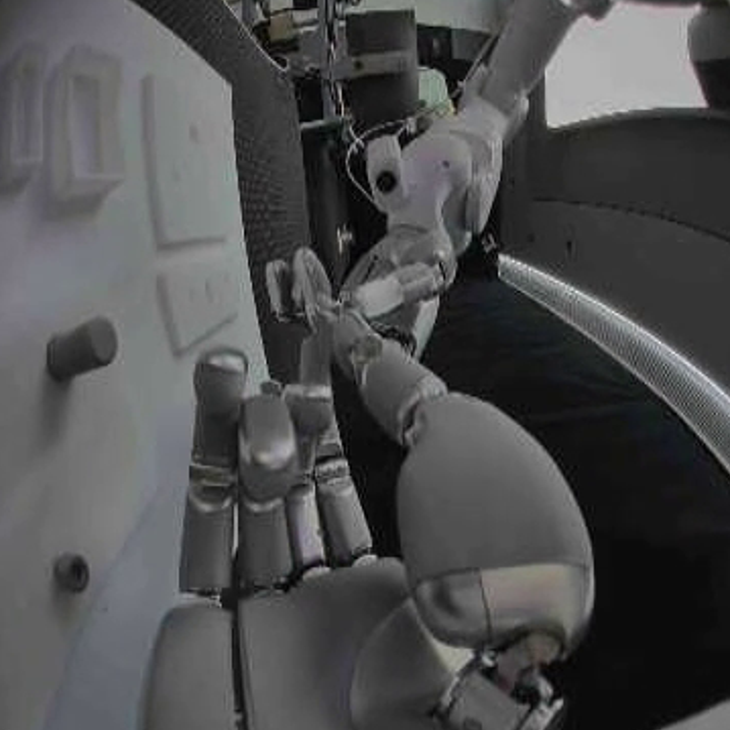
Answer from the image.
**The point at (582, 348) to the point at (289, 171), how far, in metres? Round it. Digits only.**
1.86

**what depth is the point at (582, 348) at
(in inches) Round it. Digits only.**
58

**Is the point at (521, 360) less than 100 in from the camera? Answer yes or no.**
yes

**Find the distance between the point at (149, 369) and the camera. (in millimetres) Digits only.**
151

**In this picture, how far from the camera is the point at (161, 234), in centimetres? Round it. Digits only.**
16

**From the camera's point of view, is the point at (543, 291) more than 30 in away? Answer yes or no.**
yes

